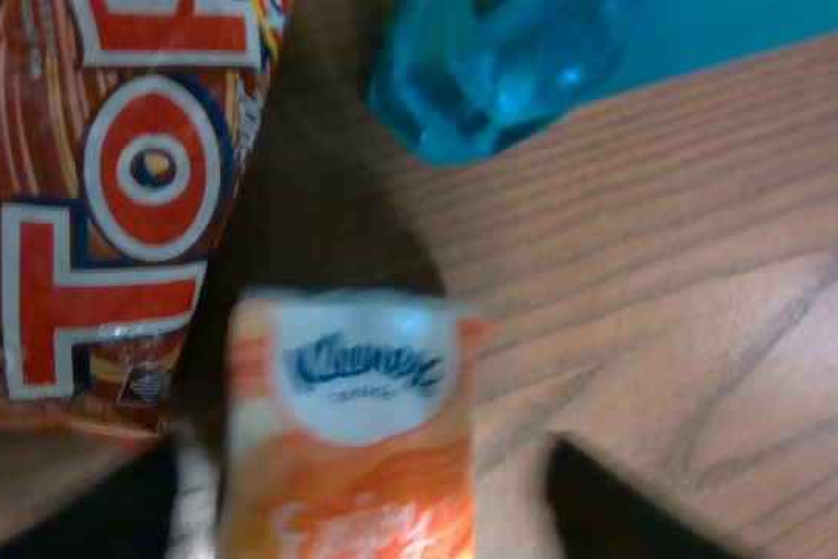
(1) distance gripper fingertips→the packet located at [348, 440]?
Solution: Approximately 1.2 centimeters.
